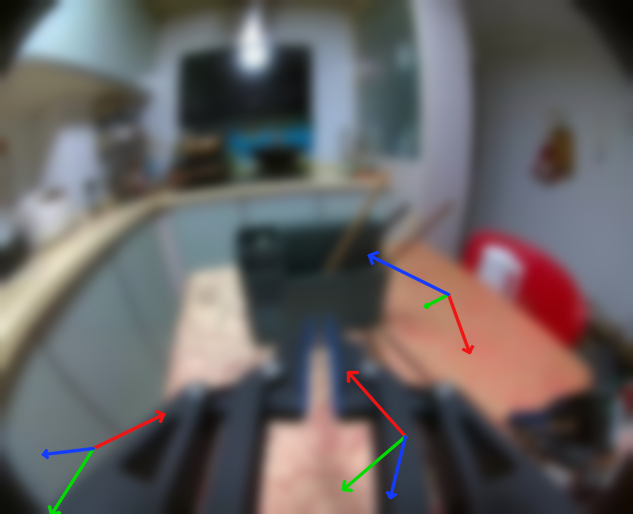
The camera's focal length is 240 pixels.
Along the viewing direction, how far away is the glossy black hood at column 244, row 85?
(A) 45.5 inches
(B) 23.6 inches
A
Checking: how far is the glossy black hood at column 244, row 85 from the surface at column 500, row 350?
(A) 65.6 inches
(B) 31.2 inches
A
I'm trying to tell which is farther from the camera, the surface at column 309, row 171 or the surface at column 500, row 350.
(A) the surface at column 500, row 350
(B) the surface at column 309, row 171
B
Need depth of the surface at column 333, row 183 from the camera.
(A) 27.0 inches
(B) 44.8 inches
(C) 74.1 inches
B
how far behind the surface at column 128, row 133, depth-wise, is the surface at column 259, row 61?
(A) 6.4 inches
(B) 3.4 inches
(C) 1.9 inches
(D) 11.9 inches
A
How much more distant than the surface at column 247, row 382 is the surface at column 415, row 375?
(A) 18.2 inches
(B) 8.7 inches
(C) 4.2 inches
B
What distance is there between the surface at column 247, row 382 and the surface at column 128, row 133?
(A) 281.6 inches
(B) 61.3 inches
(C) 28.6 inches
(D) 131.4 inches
B
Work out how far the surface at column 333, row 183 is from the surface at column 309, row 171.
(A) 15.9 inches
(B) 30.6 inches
A
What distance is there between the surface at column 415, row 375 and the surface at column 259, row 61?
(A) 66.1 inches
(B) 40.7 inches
A
